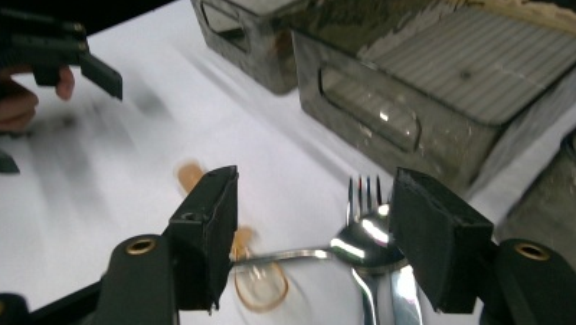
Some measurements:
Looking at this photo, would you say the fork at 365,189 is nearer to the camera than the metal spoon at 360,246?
No.
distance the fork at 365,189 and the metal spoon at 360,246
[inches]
I'd say 1.9 inches.
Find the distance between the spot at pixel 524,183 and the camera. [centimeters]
That's 19.9 centimeters.
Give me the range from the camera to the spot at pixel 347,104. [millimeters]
I'd estimate 228 millimeters.
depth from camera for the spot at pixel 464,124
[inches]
About 5.7 inches from the camera.
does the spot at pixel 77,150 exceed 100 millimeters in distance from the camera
Yes.
